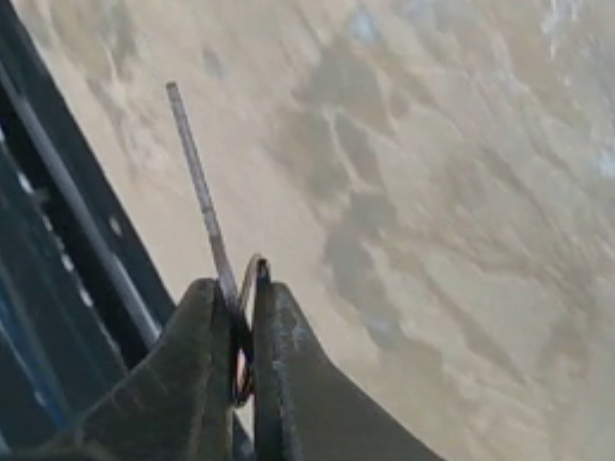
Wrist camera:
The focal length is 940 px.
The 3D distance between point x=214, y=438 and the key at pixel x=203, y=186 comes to 19.2 centimeters.
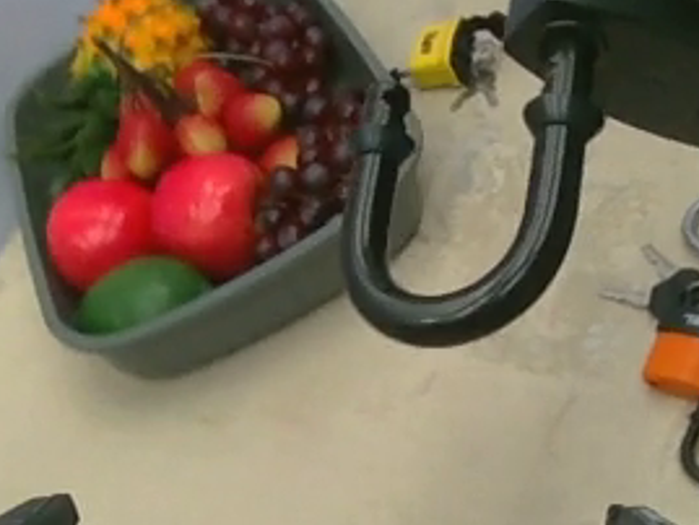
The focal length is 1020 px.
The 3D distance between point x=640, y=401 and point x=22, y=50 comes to 56.4 centimeters.
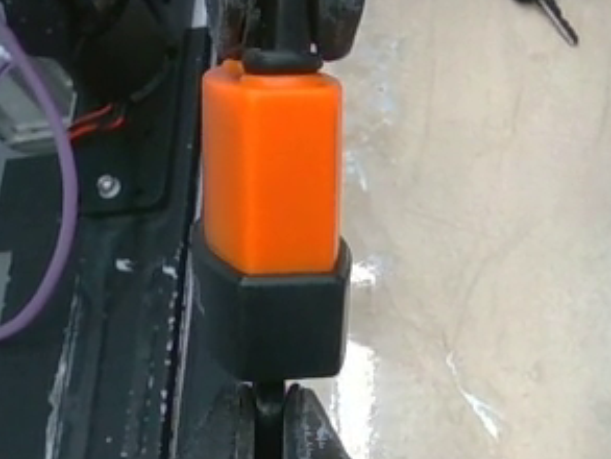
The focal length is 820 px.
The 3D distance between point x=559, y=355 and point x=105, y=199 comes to 26.4 centimeters.
